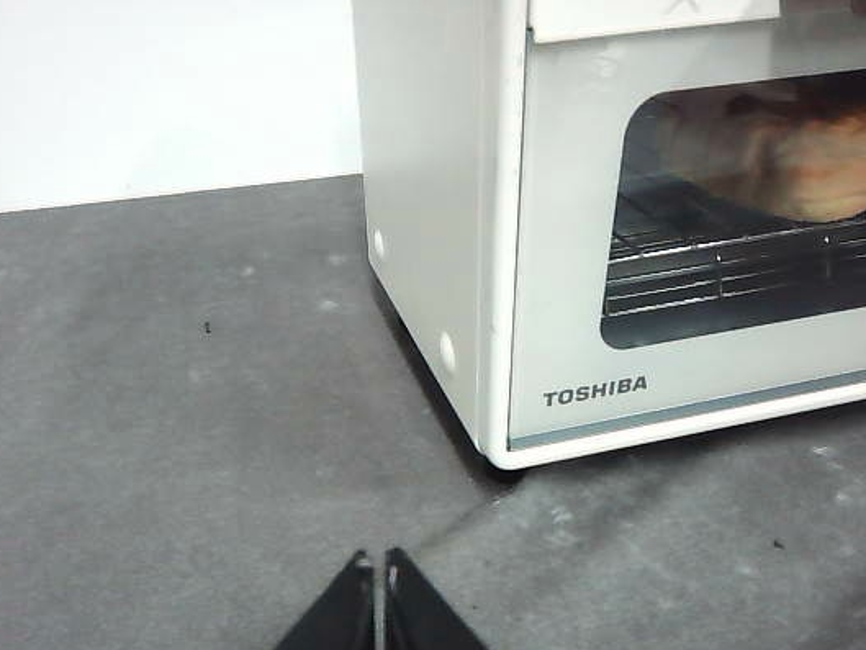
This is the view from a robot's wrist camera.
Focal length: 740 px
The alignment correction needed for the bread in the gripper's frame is 16.3 cm to the right and 5.4 cm up.
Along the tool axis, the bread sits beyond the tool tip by 18.7 cm.
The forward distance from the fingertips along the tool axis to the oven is 13.1 cm.
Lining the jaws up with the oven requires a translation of 6.5 cm to the right and 1.4 cm up.
